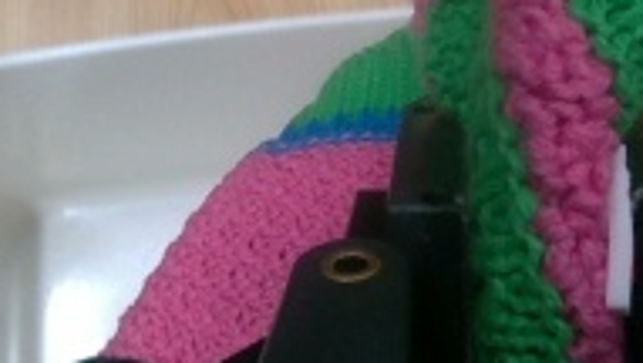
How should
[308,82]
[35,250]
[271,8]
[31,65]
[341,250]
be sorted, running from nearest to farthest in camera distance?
[341,250]
[31,65]
[308,82]
[35,250]
[271,8]

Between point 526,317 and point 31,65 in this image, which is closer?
point 526,317

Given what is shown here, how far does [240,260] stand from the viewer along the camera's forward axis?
0.330 feet

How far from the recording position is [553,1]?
0.078 meters

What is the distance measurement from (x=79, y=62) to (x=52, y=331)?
10.7cm

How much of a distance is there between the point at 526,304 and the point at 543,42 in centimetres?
2.9

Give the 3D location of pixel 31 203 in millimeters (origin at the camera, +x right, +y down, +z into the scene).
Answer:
(-100, 7, 281)

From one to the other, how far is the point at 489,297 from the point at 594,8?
0.034 meters

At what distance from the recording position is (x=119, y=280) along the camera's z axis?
0.917ft

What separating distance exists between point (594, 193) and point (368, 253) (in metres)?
0.025

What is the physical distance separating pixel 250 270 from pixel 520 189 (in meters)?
0.038

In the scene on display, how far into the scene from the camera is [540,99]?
0.256 feet

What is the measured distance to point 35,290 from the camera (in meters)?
0.278

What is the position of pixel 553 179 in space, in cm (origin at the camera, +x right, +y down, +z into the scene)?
(2.5, 0.0, 7.7)

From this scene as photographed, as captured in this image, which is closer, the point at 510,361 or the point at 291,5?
the point at 510,361

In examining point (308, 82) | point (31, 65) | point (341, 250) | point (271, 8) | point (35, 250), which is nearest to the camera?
point (341, 250)

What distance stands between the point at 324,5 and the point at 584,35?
0.251m

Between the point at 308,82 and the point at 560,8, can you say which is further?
the point at 308,82

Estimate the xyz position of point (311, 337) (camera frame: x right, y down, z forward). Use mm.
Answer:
(0, 13, 64)

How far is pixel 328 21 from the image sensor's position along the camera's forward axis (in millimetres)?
211

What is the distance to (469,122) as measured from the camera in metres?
0.090

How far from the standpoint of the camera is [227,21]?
0.317 m

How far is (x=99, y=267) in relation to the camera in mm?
281
